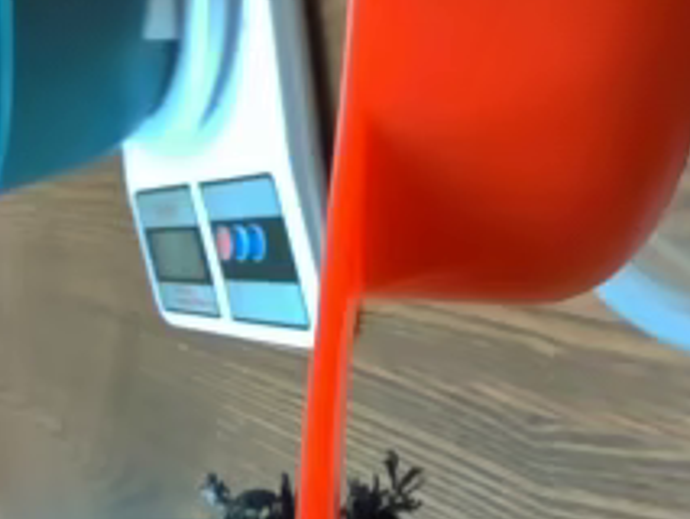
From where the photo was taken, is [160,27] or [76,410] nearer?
[160,27]

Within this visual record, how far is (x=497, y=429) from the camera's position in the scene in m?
0.30

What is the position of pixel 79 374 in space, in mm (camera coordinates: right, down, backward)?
(-166, 71, -663)

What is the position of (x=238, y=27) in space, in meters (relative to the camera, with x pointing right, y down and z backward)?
(-0.036, -0.079, -0.350)

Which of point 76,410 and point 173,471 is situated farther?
point 76,410

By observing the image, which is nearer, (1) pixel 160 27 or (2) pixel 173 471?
(1) pixel 160 27

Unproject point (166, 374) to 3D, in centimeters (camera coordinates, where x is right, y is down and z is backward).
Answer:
(-8.8, 5.6, -52.9)

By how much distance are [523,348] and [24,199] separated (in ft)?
1.72

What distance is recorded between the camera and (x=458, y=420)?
0.32 m

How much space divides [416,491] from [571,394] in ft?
0.29

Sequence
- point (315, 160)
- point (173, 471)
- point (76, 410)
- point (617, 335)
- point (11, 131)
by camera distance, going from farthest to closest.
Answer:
1. point (76, 410)
2. point (173, 471)
3. point (315, 160)
4. point (11, 131)
5. point (617, 335)

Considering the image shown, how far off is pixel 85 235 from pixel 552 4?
0.55 meters

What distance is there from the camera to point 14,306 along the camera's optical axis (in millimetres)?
799

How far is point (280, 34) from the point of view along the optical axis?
34.1cm

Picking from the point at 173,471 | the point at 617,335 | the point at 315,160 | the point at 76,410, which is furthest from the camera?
the point at 76,410

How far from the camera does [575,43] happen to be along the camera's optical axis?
0.09m

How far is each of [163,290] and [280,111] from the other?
0.15 metres

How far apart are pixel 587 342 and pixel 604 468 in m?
0.03

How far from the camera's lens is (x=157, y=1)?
1.114 ft

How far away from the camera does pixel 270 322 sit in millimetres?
384

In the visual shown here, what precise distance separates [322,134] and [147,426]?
0.26 metres

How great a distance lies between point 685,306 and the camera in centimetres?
23.7

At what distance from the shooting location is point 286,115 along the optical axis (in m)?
0.34
